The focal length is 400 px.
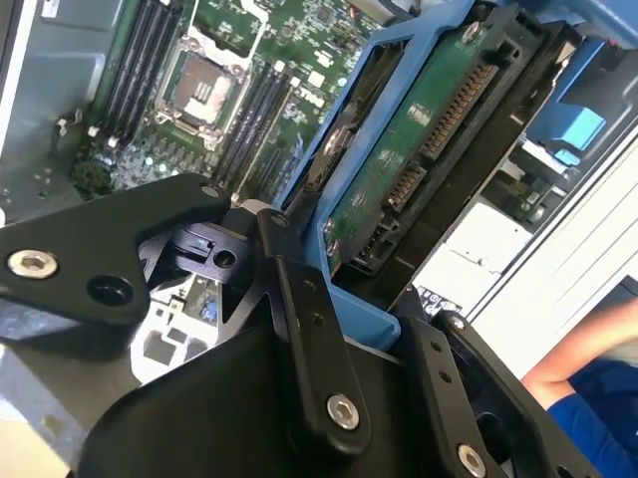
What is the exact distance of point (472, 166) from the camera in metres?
0.109

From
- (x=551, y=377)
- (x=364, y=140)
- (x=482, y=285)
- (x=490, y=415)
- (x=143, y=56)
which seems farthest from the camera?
(x=551, y=377)

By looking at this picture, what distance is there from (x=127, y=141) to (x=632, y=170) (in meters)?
0.625

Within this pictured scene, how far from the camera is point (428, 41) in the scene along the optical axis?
0.123m

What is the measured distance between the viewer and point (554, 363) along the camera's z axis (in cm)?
81.1

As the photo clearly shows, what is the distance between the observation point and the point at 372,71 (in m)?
0.170

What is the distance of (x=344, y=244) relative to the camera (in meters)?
0.124

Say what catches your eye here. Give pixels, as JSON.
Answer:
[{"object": "blue sleeve", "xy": [583, 398]}]

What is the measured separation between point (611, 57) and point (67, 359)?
1.273ft

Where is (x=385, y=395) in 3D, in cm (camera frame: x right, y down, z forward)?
(1.5, 3.5, 8.7)

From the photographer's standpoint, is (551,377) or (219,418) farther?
(551,377)

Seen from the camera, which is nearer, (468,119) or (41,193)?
(468,119)

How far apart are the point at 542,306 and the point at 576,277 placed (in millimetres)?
64

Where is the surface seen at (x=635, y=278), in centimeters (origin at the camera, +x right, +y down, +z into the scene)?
(62.1, 8.0, 76.2)

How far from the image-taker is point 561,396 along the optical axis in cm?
80.2

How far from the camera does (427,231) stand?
11.5 centimetres

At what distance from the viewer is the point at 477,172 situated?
10.9 cm

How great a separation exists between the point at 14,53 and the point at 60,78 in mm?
63
